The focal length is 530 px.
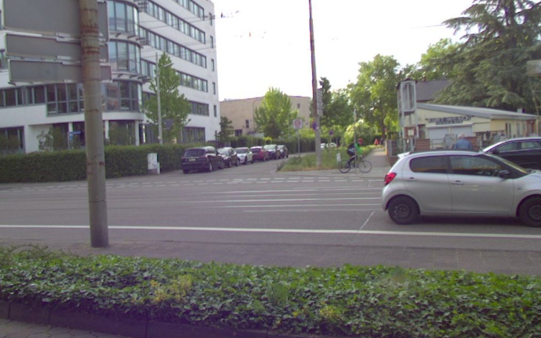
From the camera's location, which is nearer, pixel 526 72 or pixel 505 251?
pixel 505 251

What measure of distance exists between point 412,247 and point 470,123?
37353 millimetres

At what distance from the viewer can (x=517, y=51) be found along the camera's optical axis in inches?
2940

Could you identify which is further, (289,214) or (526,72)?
(526,72)

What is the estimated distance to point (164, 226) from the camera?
12.0 m

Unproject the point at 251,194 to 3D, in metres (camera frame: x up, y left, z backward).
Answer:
(-0.89, 0.71, -18.85)

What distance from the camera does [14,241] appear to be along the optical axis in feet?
34.2

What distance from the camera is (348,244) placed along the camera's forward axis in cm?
939

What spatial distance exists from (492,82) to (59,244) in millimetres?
71094

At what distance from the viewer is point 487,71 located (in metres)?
71.4

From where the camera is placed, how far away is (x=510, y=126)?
159 ft

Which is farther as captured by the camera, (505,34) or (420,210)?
(505,34)

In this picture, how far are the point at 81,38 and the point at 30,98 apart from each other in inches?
1414

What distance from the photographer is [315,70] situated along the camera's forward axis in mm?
30972

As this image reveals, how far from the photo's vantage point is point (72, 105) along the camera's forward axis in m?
46.9

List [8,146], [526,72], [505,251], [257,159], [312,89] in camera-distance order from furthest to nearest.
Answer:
[526,72]
[257,159]
[8,146]
[312,89]
[505,251]

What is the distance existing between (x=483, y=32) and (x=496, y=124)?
1377 inches

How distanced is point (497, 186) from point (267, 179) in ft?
55.6

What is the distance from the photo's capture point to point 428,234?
32.9ft

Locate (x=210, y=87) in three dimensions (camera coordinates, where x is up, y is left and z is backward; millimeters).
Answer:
(10768, 8245, -71105)

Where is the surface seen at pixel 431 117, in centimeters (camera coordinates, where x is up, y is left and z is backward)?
(410, -1278, -4468)

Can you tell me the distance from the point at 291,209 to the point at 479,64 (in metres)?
68.2

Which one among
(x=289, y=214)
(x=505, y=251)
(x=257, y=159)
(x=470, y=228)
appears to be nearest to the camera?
(x=505, y=251)
